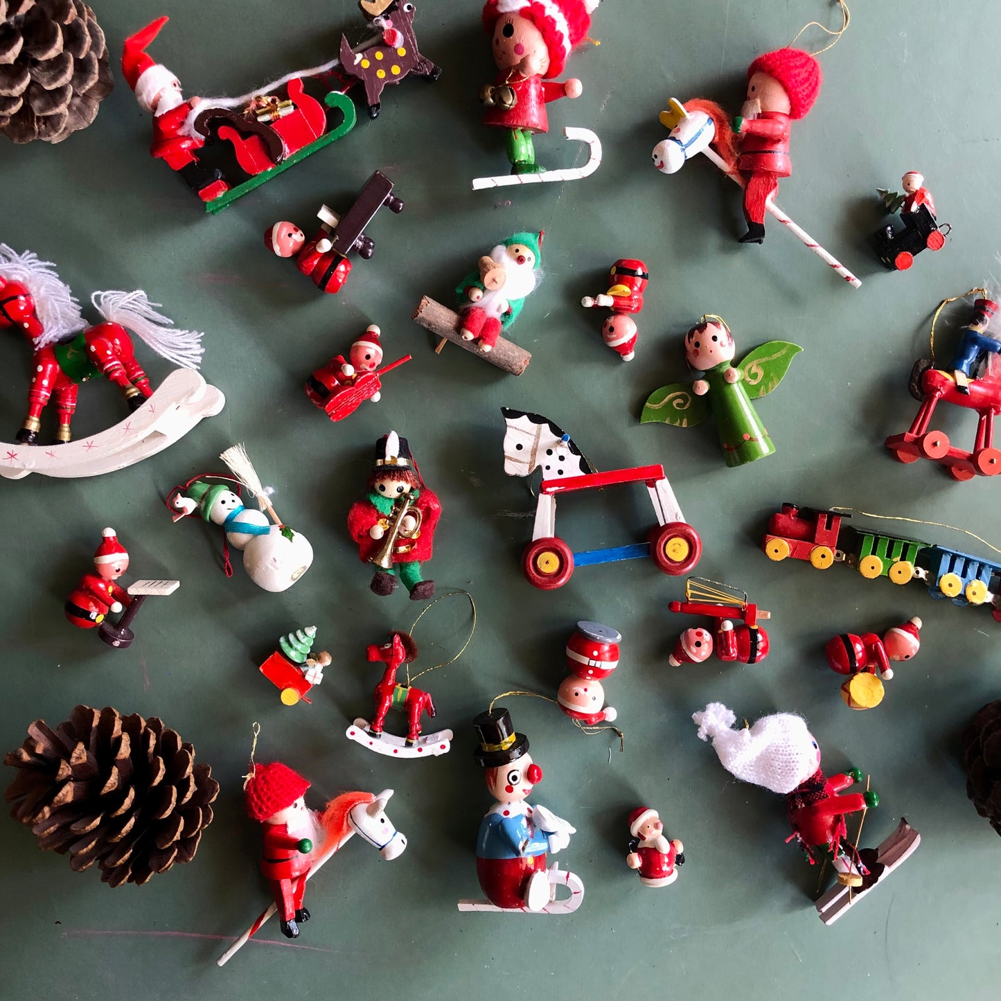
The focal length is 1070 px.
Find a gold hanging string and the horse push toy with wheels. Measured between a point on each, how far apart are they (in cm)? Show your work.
Gold hanging string: pixel (461, 648), depth ≈ 45.2 cm
Horse push toy with wheels: pixel (580, 474), depth ≈ 43.6 cm
Gap across the image ≈ 8.8 cm
Depth gap = 45.2 - 43.6 = 1.6 cm
Total distance = sqrt(gap across the image^2 + depth gap^2) = sqrt(8.8^2 + 1.6^2) = 8.9 cm
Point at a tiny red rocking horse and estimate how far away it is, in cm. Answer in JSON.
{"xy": [400, 702], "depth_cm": 44.1}
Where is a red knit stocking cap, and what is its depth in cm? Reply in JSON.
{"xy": [792, 76], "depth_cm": 42.2}
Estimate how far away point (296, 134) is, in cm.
41.2
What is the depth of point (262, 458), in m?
0.44
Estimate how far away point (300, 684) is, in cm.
43.7
